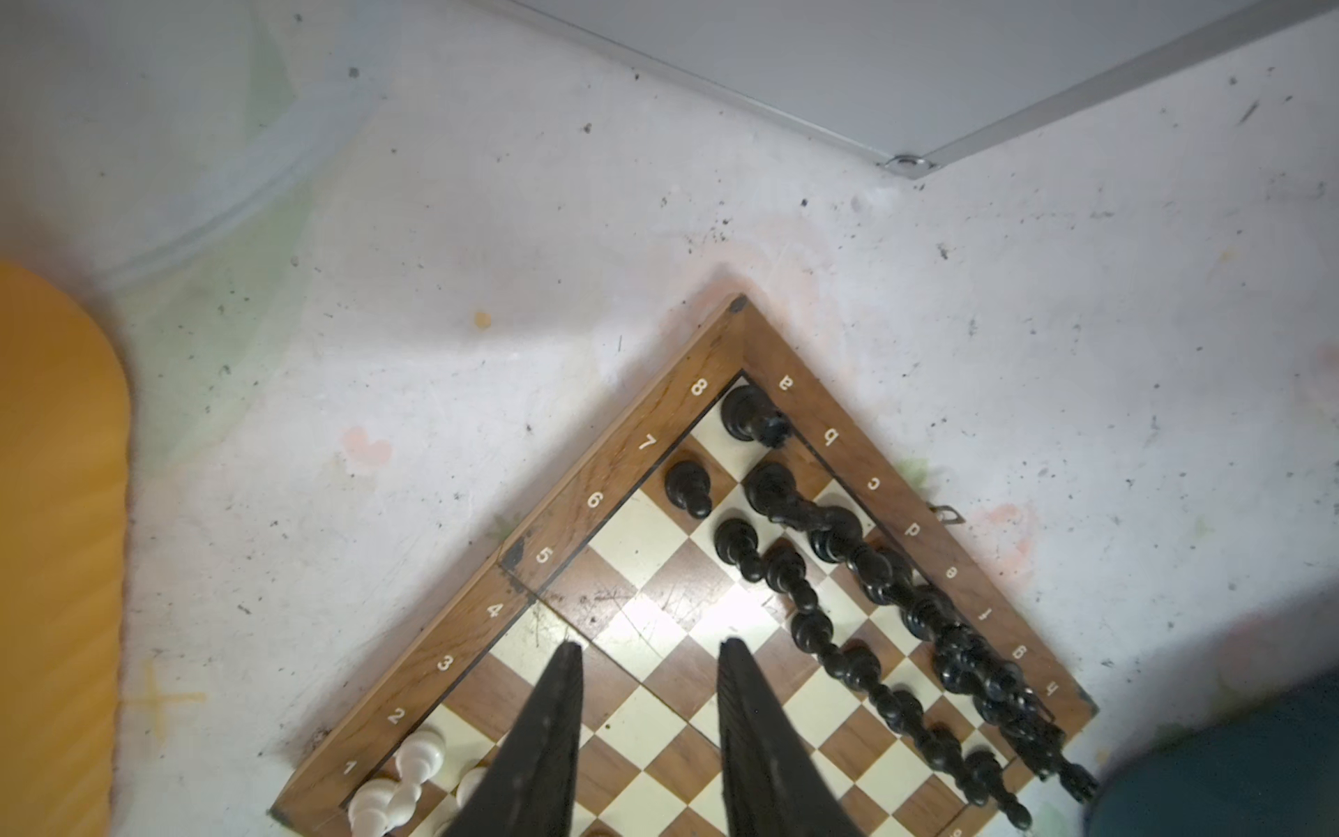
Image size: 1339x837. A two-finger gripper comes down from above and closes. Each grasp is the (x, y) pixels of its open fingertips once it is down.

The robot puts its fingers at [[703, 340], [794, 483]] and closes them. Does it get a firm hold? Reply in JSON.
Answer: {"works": false, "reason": "blocked"}

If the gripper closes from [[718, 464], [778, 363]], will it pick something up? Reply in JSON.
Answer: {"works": true}

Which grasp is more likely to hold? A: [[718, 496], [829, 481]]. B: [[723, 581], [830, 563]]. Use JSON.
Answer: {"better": "A", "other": "misses"}

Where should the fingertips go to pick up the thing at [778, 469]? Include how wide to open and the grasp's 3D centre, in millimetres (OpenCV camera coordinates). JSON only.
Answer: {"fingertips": [[732, 534], [808, 448]], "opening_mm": 38, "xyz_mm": [40, 29, 162]}

